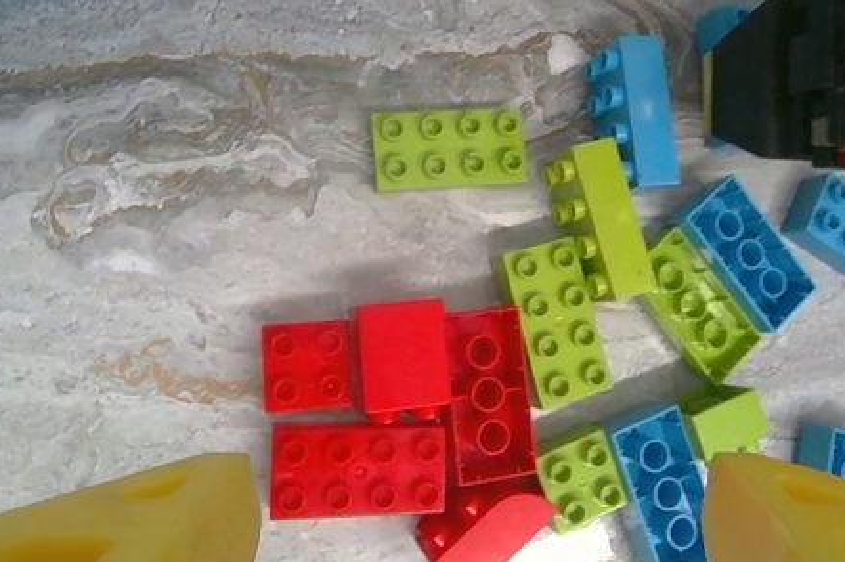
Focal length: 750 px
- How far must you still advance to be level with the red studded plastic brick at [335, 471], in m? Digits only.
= 0.134
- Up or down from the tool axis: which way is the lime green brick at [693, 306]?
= down
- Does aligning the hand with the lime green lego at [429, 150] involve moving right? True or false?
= False
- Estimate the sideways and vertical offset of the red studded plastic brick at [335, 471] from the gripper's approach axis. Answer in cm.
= left by 5.1 / down by 12.9
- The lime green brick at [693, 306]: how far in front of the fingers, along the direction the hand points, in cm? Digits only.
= 21.1
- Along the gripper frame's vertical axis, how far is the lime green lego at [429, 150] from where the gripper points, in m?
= down by 0.037
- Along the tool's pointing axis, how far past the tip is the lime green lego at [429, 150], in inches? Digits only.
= 8.6
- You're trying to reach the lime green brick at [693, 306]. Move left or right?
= right
